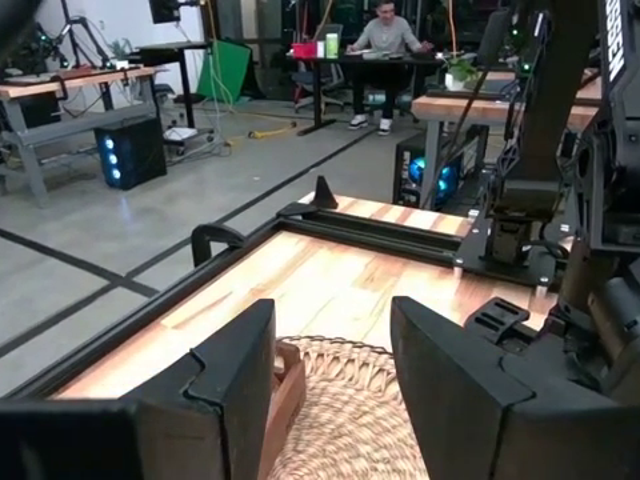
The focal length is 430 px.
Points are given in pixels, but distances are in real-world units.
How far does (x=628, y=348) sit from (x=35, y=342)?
2010 millimetres

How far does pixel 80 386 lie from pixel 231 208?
2.509 meters

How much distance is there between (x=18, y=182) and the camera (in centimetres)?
342.1

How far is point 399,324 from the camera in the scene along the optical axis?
0.098 m

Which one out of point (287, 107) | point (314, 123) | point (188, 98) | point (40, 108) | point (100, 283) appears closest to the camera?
point (100, 283)

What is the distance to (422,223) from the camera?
0.779 meters

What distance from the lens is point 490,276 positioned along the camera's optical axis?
1.997 ft

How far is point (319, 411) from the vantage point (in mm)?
409

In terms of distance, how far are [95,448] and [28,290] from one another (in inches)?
97.21

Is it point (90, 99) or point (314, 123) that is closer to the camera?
point (90, 99)

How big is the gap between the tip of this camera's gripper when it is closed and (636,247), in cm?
23.2

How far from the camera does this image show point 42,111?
301.1 centimetres

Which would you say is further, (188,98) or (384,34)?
(188,98)

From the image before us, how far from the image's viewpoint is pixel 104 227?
265.0 centimetres

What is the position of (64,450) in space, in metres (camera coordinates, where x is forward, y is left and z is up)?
(0.034, 0.021, -0.017)

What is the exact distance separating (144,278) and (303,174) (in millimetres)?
1737

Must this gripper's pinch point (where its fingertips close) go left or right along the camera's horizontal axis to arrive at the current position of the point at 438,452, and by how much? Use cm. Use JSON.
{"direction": "right", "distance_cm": 1.8}

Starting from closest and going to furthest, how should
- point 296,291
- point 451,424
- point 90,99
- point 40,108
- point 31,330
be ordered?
point 451,424
point 296,291
point 31,330
point 40,108
point 90,99

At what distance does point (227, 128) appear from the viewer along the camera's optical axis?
16.145 ft

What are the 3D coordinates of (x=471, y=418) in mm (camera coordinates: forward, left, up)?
(68, -24, -28)

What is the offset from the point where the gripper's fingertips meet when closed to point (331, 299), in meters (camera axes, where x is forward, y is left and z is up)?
(0.473, -0.010, -0.060)

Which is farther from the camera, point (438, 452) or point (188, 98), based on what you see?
point (188, 98)

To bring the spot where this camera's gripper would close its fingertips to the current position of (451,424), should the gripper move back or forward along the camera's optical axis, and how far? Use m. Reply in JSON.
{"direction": "back", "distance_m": 0.035}

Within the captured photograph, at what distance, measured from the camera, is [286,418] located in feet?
1.233

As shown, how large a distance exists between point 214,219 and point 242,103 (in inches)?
140.45

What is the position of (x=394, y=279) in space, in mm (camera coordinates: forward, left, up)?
(626, -105, -56)

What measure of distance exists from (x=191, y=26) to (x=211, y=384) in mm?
5095
